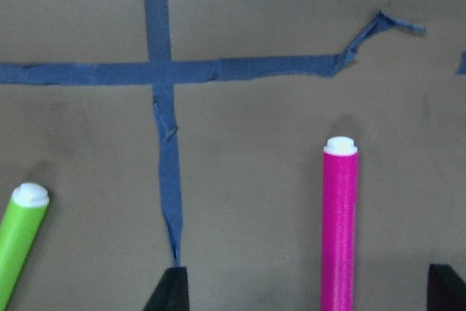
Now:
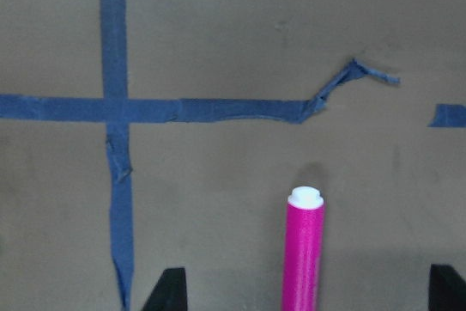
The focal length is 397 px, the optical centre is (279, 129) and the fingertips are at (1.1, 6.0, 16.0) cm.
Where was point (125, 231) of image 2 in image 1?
[174, 187]
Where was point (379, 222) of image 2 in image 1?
[412, 169]
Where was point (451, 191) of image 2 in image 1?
out of view
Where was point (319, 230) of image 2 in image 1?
[354, 177]
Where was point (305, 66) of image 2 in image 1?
[335, 21]
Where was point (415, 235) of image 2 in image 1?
[447, 182]
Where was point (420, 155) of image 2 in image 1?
[449, 103]
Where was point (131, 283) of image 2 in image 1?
[181, 235]
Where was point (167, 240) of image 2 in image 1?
[213, 194]
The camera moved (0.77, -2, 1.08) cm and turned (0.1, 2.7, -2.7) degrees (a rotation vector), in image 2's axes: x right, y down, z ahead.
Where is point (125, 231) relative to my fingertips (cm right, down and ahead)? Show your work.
Match in image 1: (174, 187)
Lens distortion: small
Corrected for the turn = (174, 187) rotated by (-0.1, -2.7, 2.7) degrees = (151, 183)
Shift in y = 183 - 231 = -48 px
Pixels from centre = 183 - 129 = 54 px
Depth = (focal length × move down - pixels from centre × move ahead) / shift = (397 × (-2) - 54 × 1.08) / (-48) = (-794 - 58.32) / (-48) = -852.32 / (-48) = 17.8 cm
Right of the camera = (x - centre x) × depth / focal length = (125 - 279) × 17.8 / 397 = -6.9 cm
Down from the camera = (y - centre y) × depth / focal length = (231 - 129) × 17.8 / 397 = 4.6 cm
From the fingertips = (right, down, depth) - fingertips = (-6.9, 4.6, 17.8) - (1.1, 6.0, 16.0) = (-8.0, -1.4, 1.8) cm
Is that point where the fingertips would close? no
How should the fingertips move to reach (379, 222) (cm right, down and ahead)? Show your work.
Match in image 1: (412, 169)
Lens distortion: small
Corrected for the turn = (412, 169) rotated by (-0.1, -2.7, 2.7) degrees = (390, 175)
Shift in y = 175 - 222 = -47 px
Pixels from centre = 175 - 129 = 46 px
Depth = (focal length × move down - pixels from centre × move ahead) / shift = (397 × (-2) - 46 × 1.08) / (-47) = (-794 - 49.68) / (-47) = -843.68 / (-47) = 18.0 cm
Right of the camera = (x - centre x) × depth / focal length = (379 - 279) × 18.0 / 397 = 4.5 cm
Down from the camera = (y - centre y) × depth / focal length = (222 - 129) × 18.0 / 397 = 4.2 cm
From the fingertips = (right, down, depth) - fingertips = (4.5, 4.2, 18.0) - (1.1, 6.0, 16.0) = (3.4, -1.8, 2.0) cm
Is that point where the fingertips would close? no
